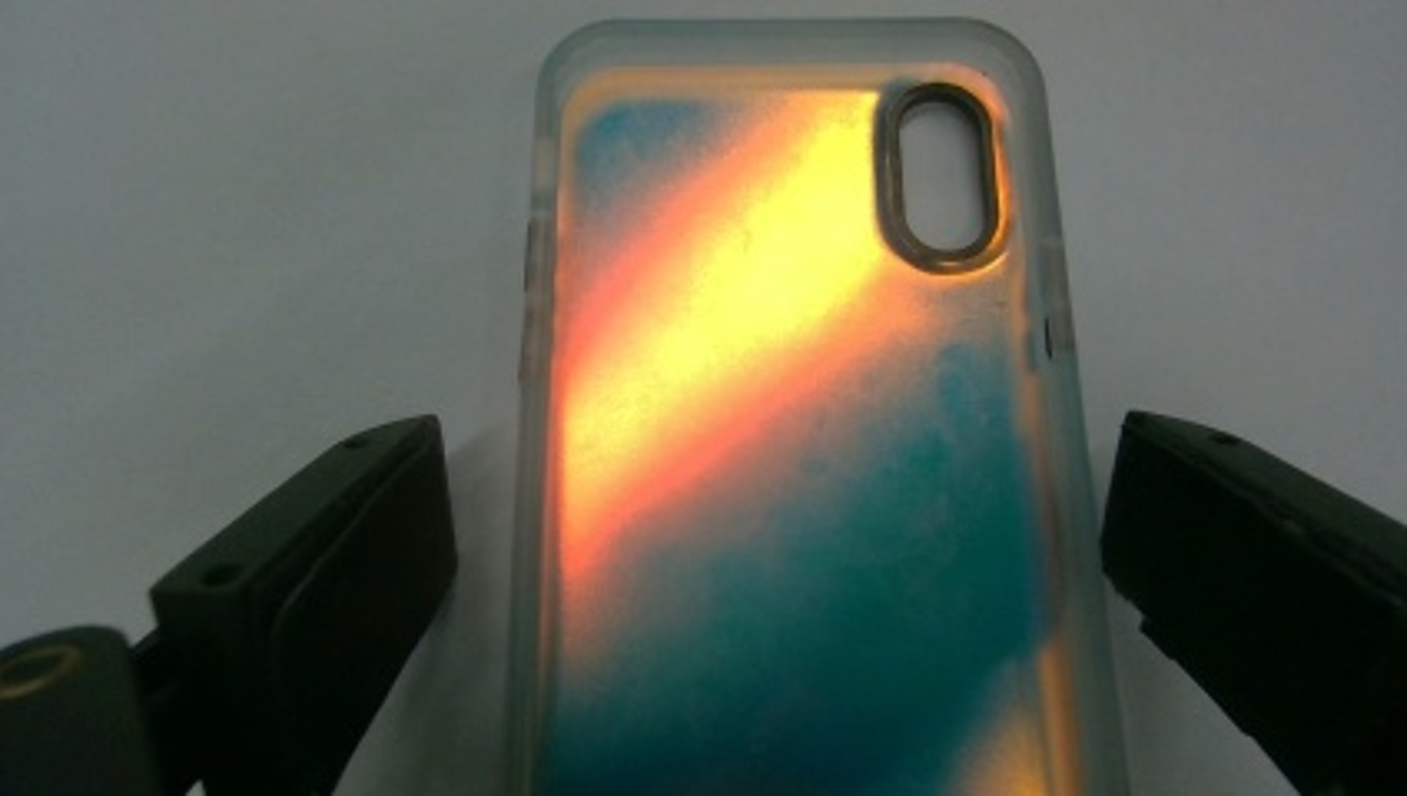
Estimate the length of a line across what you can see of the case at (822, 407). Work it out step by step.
True size ≈ 8.8 cm
Edges: (522, 407), (1080, 407)
Apparent size = 1080 − 522 = 558 px
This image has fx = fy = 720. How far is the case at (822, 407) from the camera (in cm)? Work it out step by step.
Distance from the camera = focal length × true size / apparent size = 720 × 8.8 / 558 = 11.4 cm
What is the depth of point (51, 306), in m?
0.110
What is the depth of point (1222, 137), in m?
0.123
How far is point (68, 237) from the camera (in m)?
0.113
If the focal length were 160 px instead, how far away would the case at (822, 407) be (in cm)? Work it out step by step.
Distance from the camera = focal length × true size / apparent size = 160 × 8.8 / 558 = 2.5 cm
